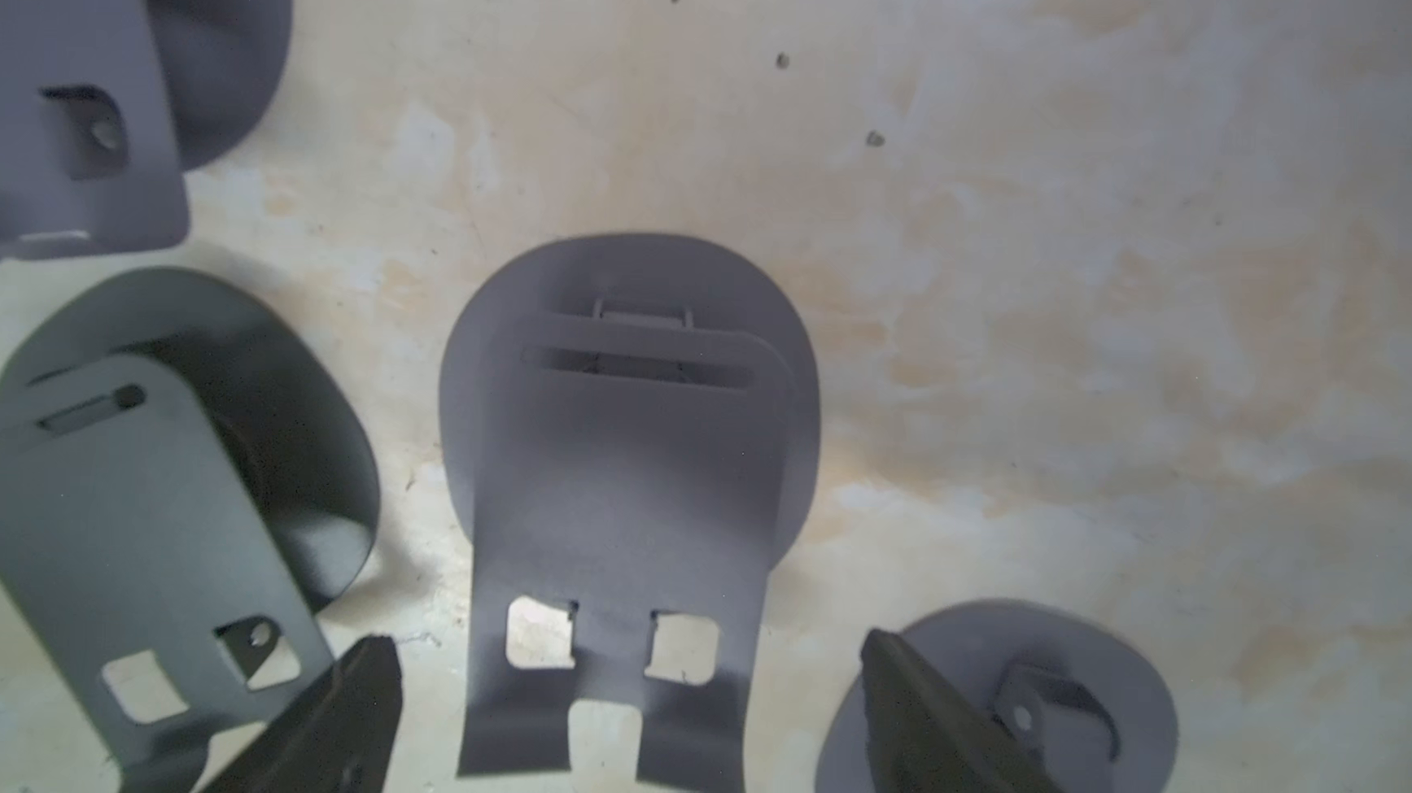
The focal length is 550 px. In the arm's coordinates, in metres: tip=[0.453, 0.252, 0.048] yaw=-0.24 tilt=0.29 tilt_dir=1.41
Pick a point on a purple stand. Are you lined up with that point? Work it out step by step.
Purple stand: pixel (621, 450)
Spot straight below the gripper: (637, 590)
Gap right in the picture: about -0.004 m
Gap up in the picture: about 0.028 m
Picture right, in the arm's axes = (cos(yaw), sin(yaw)) = (cos(-0.24), sin(-0.24)) = (0.971, -0.238)
Picture up, in the arm's axes = (-sin(yaw), cos(yaw)) = (0.238, 0.971)
Move = gap right * picture right + gap up * picture up = -0.004 * (0.971, -0.238) + 0.028 * (0.238, 0.971) = (0.003, 0.028) m
Goal = tip + move = (0.453, 0.252) + (0.003, 0.028) = (0.456, 0.280) m
Distance to move = sqrt(0.003^2 + 0.028^2) = 0.028 m
Lined up (within 0.02 m)? 0.028 >= 0.02, so no
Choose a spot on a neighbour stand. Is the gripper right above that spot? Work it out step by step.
Neighbour stand: pixel (141, 537)
Spot straight below the gripper: (637, 590)
Gap right in the picture: about -0.098 m
Gap up in the picture: about 0.011 m
Picture right, in the arm's axes = (cos(yaw), sin(yaw)) = (cos(-0.24), sin(-0.24)) = (0.971, -0.238)
Picture up, in the arm's axes = (-sin(yaw), cos(yaw)) = (0.238, 0.971)
Move = gap right * picture right + gap up * picture up = -0.098 * (0.971, -0.238) + 0.011 * (0.238, 0.971) = (-0.093, 0.034) m
Goal = tip + move = (0.453, 0.252) + (-0.093, 0.034) = (0.360, 0.286) m
Distance to move = sqrt((-0.093)^2 + 0.034^2) = 0.099 m
Lined up (within 0.02 m)? 0.099 >= 0.02, so no
